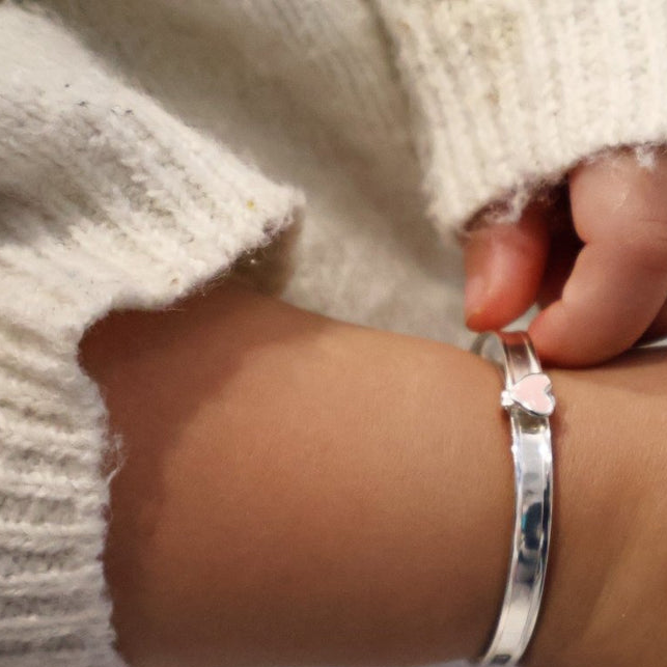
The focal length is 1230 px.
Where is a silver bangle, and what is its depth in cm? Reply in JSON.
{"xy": [528, 485], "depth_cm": 16.6}
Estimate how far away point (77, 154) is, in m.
0.153
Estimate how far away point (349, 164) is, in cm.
20.6
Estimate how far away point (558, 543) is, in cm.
17.0
